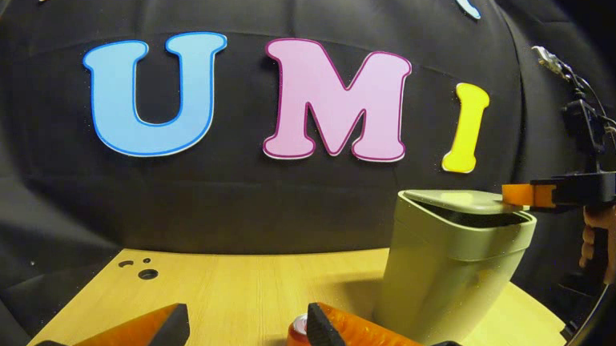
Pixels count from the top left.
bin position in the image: column 443, row 275
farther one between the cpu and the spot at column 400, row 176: not in this picture
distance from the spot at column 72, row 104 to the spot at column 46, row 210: 343 mm
